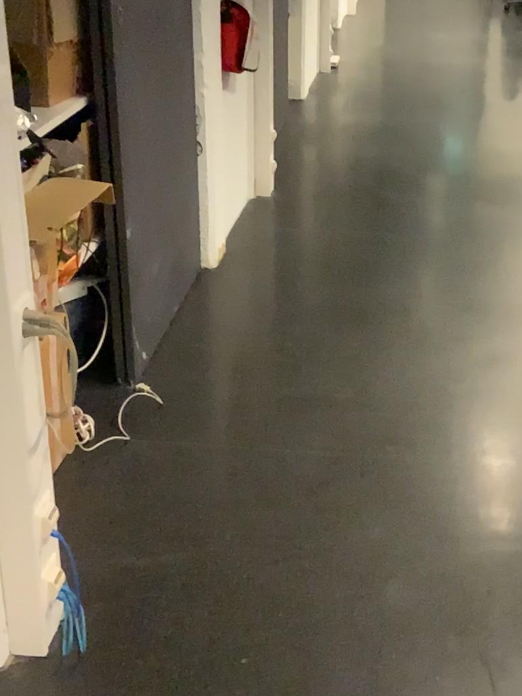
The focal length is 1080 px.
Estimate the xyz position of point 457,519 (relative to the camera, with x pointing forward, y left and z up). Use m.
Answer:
(2.58, -0.48, -0.42)

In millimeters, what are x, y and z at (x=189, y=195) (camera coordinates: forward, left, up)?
(3462, 227, 487)

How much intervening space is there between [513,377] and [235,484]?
1042 mm

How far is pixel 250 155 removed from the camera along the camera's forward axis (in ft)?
16.2

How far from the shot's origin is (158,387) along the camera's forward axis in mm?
3237

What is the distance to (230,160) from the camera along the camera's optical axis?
4.36 metres

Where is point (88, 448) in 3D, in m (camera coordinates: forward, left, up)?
(2.84, 0.45, -0.26)

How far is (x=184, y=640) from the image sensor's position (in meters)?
2.20

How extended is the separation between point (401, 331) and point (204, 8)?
4.19ft

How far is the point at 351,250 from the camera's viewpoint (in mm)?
4366

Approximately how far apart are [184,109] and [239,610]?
5.37ft

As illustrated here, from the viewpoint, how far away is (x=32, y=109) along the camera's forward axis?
2655 mm

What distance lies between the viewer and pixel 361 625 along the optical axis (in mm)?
2231

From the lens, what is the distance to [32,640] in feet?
7.05

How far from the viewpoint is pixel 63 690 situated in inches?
81.4
